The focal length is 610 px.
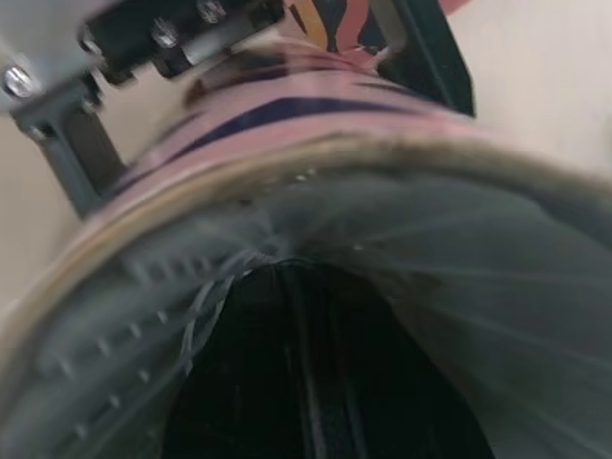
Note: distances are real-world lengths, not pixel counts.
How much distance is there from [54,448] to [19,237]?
12.5cm

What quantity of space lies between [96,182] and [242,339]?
5.5 cm

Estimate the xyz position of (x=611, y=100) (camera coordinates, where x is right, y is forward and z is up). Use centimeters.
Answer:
(21.7, 45.8, 9.2)

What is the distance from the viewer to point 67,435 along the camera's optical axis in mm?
62

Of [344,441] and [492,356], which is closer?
[344,441]

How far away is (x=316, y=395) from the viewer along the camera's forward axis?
0.062m

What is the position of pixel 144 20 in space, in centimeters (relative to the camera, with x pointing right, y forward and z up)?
(-2.4, 8.7, 3.1)

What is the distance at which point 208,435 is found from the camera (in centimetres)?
5.8

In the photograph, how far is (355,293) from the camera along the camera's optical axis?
7.9 cm

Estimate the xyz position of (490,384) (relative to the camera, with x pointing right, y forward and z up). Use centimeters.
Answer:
(2.3, 8.1, -2.0)

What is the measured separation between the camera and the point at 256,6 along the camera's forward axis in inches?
3.89

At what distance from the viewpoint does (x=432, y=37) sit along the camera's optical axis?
12.2cm

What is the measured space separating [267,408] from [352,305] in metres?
0.019

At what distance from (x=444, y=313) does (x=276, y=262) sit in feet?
0.081

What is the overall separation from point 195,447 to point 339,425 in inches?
0.56

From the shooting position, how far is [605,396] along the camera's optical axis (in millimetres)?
70

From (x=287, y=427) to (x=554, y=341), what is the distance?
33 millimetres

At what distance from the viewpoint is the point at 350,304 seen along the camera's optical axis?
0.076m

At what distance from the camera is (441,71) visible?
12.5cm
